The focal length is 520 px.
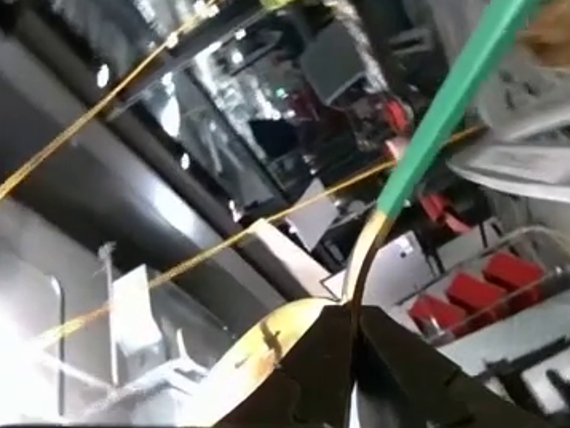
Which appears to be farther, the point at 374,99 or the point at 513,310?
the point at 513,310

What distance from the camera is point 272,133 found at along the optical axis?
428.9cm

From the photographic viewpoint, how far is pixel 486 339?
3670mm

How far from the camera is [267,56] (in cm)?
391.9

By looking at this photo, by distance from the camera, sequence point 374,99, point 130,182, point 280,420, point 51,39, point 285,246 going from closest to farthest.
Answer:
point 280,420 → point 374,99 → point 51,39 → point 130,182 → point 285,246

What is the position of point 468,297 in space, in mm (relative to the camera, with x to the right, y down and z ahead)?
(1448, 662, 3985)

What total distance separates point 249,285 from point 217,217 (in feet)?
2.638

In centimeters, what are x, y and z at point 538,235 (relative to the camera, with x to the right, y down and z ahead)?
(207.0, 17.7, 412.3)

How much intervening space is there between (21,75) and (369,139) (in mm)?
2183

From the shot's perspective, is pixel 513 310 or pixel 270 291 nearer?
pixel 513 310

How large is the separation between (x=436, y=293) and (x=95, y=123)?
3.013 metres

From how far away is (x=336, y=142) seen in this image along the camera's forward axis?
435.4 cm

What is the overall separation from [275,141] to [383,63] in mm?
2395

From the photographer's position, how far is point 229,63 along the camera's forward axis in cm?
389.0

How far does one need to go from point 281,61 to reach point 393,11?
117.3cm

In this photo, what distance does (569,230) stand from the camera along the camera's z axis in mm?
3562

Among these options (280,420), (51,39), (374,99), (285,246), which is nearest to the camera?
(280,420)

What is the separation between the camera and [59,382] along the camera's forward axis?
3134 millimetres

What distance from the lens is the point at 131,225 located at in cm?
416.0

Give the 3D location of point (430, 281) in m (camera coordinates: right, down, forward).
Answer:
(1.332, 0.624, 4.661)

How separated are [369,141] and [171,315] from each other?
236.5cm

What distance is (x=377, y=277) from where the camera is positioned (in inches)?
180.45

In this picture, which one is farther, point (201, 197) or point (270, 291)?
point (270, 291)
